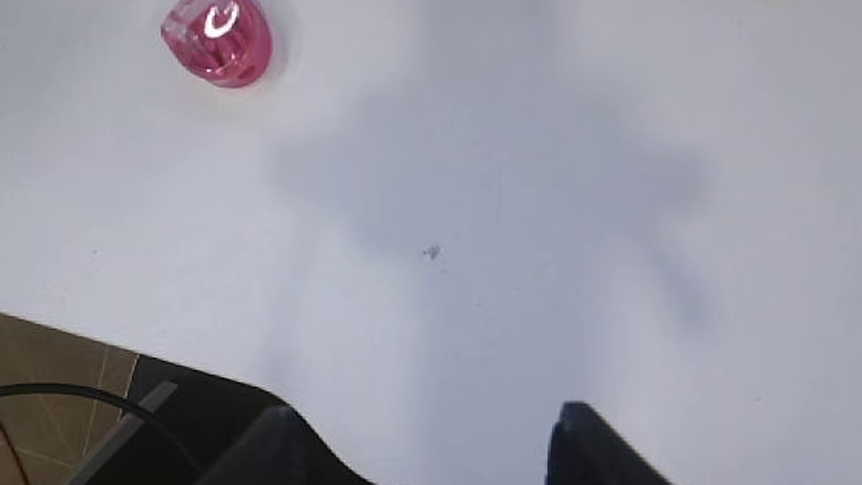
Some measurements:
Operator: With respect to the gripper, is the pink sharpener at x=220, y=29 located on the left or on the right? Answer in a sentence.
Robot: Relative to my fingers, the pink sharpener at x=220, y=29 is on my left.
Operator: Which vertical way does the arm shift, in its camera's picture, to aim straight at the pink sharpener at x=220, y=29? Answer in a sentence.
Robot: In the camera picture, the jaws need to travel toward the pink sharpener at x=220, y=29 by going up.
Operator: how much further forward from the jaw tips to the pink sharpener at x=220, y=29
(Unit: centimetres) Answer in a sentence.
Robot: The pink sharpener at x=220, y=29 lies ahead of the gripper tips, along the gripper axis, by 21.0 centimetres.
